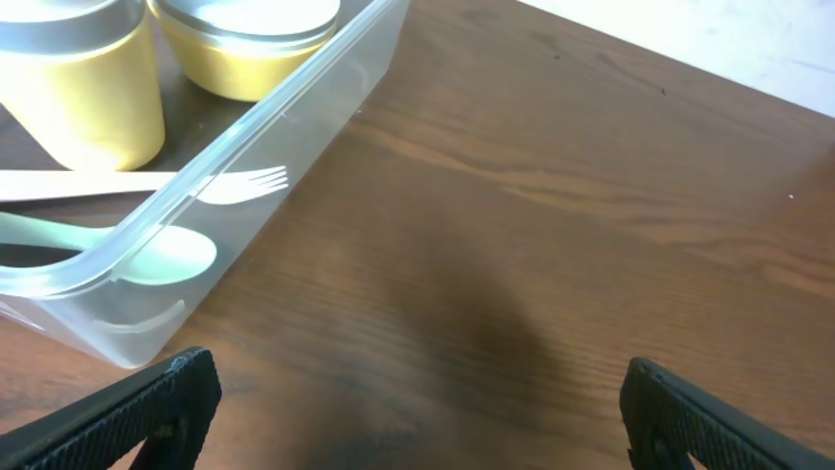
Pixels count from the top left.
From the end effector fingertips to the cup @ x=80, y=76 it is 18.6 cm.
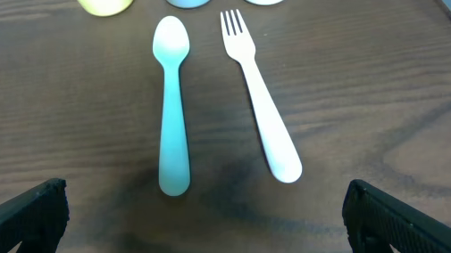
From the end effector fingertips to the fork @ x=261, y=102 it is 14.4 cm.
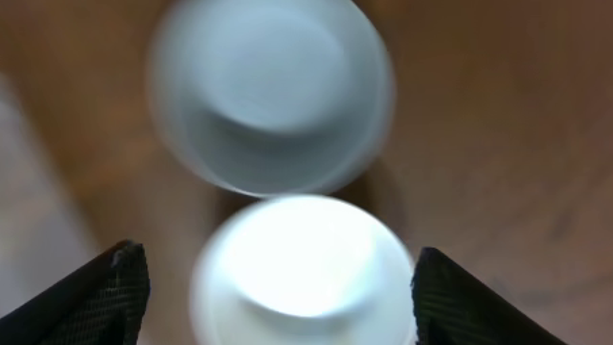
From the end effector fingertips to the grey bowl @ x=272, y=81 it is 18.7 cm.
